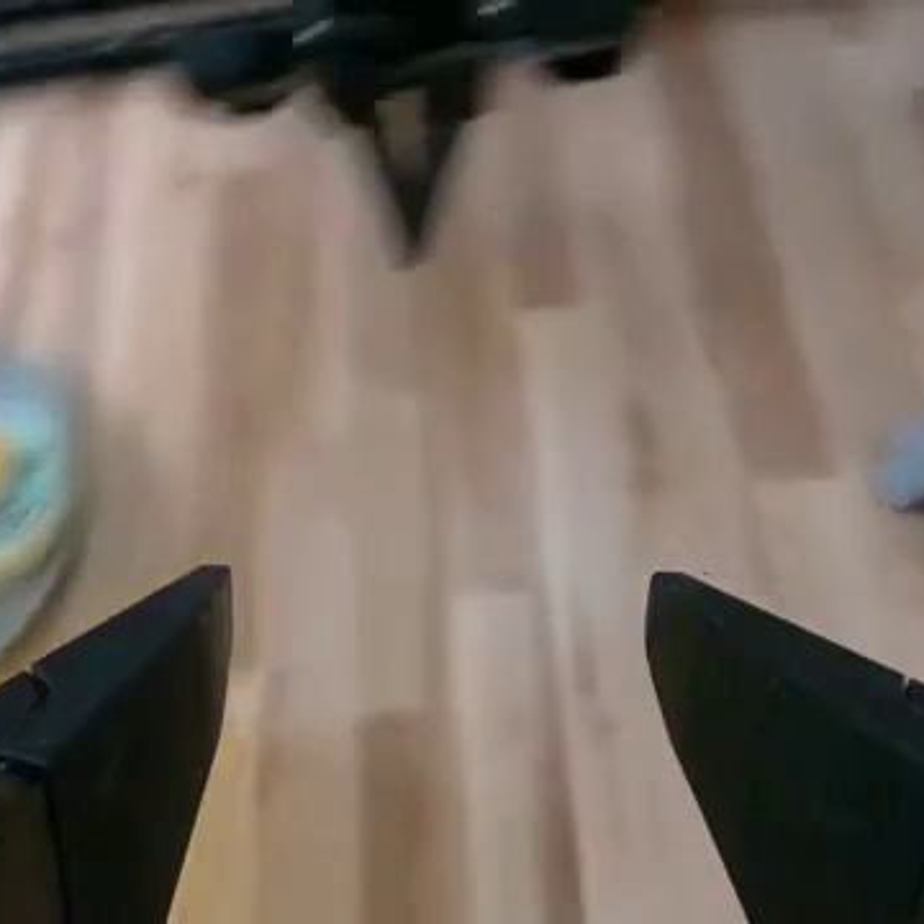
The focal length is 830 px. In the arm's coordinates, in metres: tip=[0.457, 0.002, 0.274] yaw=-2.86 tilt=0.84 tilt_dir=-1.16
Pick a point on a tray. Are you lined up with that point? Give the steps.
Tray: pixel (37, 596)
Where the gripper would land if it went straight down: (499, 806)
Offset right in the picture ~ -0.203 m
Offset up in the picture ~ 0.091 m
Picture right, in the arm's axes = (cos(yaw), sin(yaw)) = (cos(-2.86), sin(-2.86)) = (-0.961, -0.278)
Picture up, in the arm's axes = (-sin(yaw), cos(yaw)) = (0.278, -0.961)
Move = offset right * picture right + offset up * picture up = -0.203 * (-0.961, -0.278) + 0.091 * (0.278, -0.961) = (0.220, -0.031) m
Target = tip + move = (0.457, 0.002) + (0.220, -0.031) = (0.677, -0.029) m
Length of the move = sqrt(0.220**2 + (-0.031)**2) = 0.222 m
Lined up (within 0.02 m)? 0.222 >= 0.02, so no
